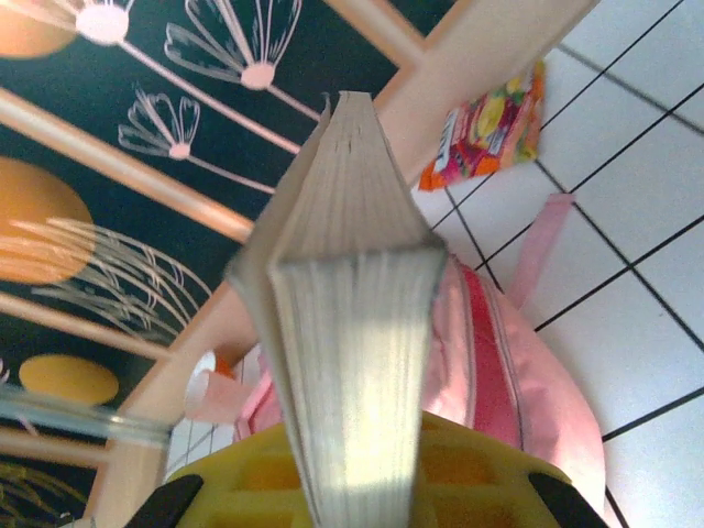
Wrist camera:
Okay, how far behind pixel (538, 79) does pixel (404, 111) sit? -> 102 mm
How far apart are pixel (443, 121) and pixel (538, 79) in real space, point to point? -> 142 mm
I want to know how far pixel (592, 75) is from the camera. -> 442 mm
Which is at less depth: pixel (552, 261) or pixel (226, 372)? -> pixel (552, 261)
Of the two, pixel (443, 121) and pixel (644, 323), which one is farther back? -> pixel (443, 121)
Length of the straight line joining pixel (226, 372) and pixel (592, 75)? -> 702 mm
